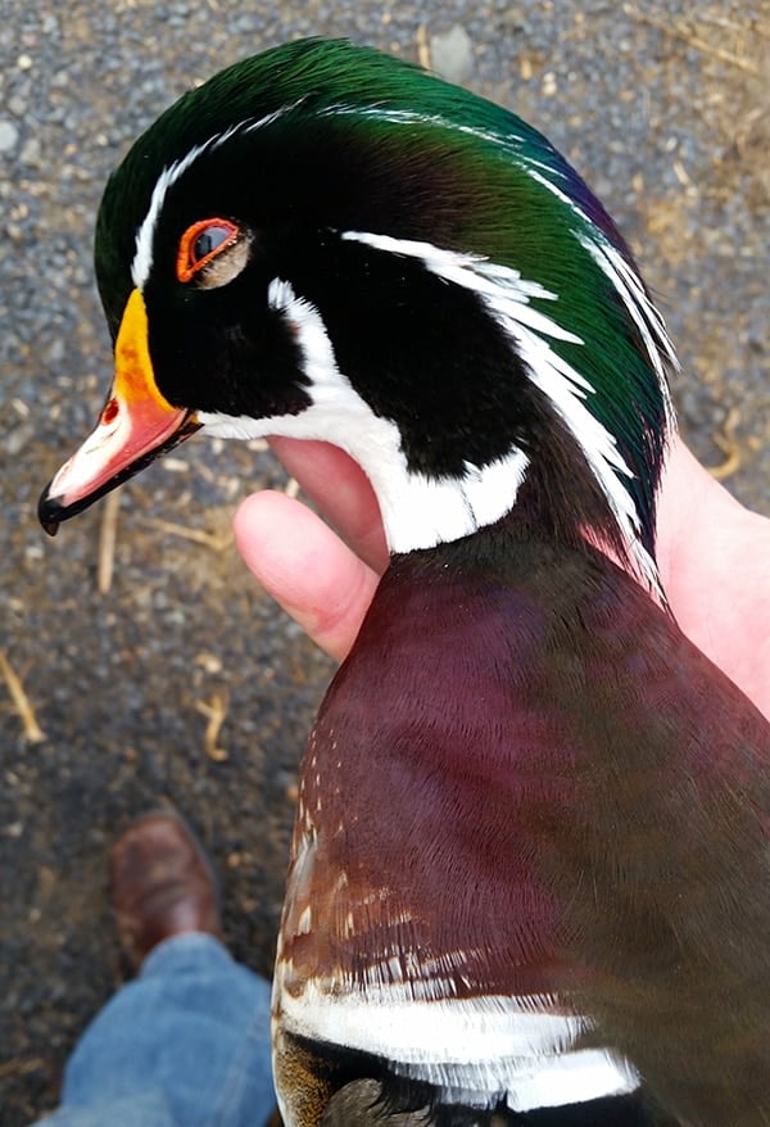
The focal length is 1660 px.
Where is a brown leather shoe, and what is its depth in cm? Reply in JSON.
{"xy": [161, 885], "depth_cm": 154.9}
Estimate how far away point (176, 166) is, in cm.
94.6
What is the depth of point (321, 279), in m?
0.96
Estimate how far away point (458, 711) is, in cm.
97.3
